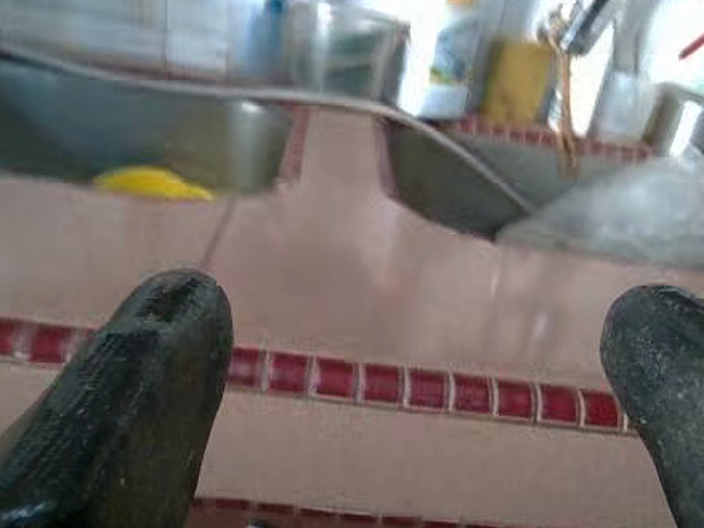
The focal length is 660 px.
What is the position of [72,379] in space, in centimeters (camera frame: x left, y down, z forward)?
(2.9, 1.2, 6.9)

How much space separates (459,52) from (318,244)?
0.390 meters

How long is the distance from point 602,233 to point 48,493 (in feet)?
2.150

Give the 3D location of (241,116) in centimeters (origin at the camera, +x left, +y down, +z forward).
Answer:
(12.0, -16.1, 70.3)

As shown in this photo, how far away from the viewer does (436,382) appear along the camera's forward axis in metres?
0.285

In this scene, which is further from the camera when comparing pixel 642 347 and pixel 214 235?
pixel 214 235

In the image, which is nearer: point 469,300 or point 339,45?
point 469,300

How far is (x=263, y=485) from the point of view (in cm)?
29.7

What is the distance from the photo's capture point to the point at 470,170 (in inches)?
28.95

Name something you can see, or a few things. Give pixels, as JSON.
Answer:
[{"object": "clear plastic bag", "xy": [643, 211]}]

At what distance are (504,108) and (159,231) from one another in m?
0.522

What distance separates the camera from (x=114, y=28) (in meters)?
0.754

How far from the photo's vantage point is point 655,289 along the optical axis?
0.094 meters

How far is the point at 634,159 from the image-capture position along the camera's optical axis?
0.750 m

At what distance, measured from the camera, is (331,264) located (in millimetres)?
368

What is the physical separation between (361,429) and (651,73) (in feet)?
2.252

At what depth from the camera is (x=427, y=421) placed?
27.7cm

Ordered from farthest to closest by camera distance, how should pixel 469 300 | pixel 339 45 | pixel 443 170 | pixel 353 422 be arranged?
pixel 443 170
pixel 339 45
pixel 469 300
pixel 353 422
